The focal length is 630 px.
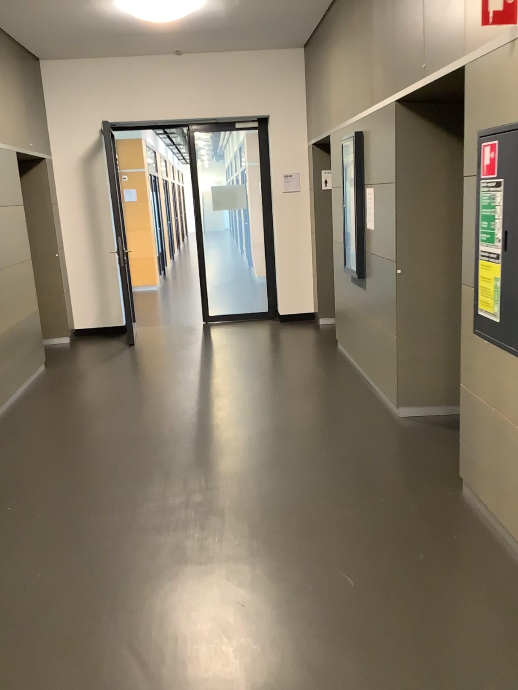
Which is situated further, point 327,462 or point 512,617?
point 327,462

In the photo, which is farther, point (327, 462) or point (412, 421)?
point (412, 421)

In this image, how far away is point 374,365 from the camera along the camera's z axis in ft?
15.7

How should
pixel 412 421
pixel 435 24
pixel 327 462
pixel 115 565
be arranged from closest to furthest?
pixel 115 565 < pixel 435 24 < pixel 327 462 < pixel 412 421

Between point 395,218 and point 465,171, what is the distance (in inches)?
54.1

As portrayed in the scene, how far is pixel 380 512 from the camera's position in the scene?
309 cm

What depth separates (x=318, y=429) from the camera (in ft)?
13.8

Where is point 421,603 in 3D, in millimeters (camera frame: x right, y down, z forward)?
(621, 988, 2416)

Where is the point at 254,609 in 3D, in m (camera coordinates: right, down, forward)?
(-0.02, 1.02, 2.44)

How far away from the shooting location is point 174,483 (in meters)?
3.54

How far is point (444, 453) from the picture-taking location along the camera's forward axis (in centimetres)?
373

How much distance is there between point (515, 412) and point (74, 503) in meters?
2.26

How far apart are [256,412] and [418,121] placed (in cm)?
226

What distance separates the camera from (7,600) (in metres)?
2.59

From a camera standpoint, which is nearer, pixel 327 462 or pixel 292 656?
pixel 292 656

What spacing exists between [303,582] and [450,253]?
244 centimetres

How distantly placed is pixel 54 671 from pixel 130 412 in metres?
2.63

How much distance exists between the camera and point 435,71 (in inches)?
117

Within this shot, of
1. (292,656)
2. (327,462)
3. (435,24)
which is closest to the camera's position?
(292,656)

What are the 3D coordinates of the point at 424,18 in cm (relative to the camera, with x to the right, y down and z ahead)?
(85, -167, 316)

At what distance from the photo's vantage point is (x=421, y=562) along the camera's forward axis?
2.67 metres

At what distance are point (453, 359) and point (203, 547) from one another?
2.28 meters

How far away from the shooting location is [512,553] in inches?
105
